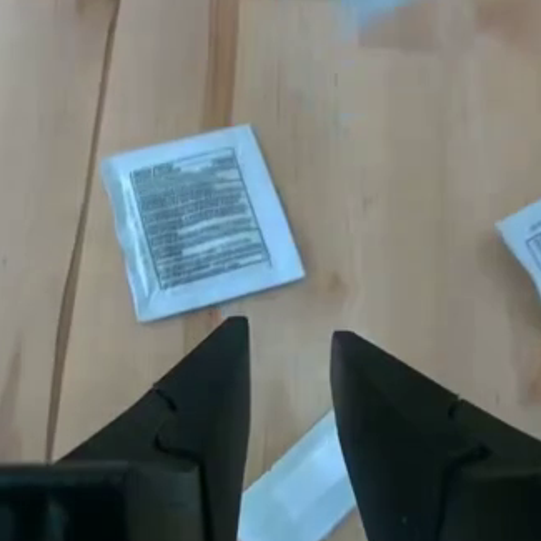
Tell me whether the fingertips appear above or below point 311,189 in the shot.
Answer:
below
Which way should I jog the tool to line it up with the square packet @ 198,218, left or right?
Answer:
left
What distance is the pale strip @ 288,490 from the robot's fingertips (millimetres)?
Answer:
approx. 55 millimetres
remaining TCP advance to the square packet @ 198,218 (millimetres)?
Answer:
approx. 65 millimetres
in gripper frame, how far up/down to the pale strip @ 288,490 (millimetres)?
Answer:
down 52 millimetres
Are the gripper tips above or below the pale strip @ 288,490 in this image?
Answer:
above
